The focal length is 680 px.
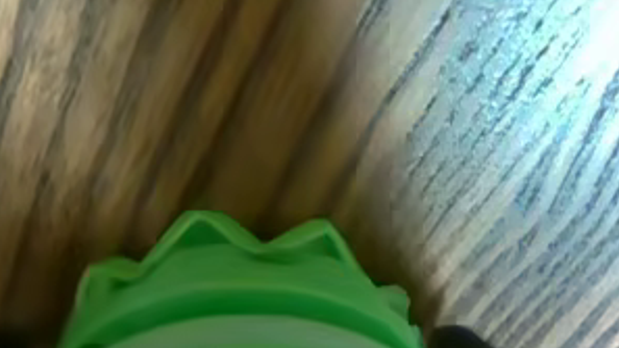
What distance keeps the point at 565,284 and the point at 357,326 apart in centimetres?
3.8

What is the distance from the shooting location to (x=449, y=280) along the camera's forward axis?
0.330 feet

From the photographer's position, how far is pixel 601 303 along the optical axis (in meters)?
0.11

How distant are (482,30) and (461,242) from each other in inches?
1.22

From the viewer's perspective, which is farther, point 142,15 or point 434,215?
point 434,215

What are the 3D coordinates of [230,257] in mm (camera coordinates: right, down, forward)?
(-10, 10, 84)

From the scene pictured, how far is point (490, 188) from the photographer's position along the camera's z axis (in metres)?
0.09

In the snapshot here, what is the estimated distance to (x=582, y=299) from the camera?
105 millimetres

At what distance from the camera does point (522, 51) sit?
82mm

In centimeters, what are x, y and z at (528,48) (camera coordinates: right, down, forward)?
(2.5, -1.5, 8.2)

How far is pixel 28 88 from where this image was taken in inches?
3.03

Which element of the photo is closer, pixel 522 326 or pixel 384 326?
pixel 384 326

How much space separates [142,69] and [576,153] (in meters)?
0.06

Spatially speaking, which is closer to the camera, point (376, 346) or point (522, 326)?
point (376, 346)

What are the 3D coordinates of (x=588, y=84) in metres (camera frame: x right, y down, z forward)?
(0.033, -0.011, 0.086)

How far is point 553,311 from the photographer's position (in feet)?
0.35

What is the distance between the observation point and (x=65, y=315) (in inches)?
3.78

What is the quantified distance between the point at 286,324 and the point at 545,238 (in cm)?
4.1

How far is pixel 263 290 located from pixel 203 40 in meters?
0.03

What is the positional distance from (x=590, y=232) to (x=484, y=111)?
0.085 feet

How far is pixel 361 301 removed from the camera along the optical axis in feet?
0.27
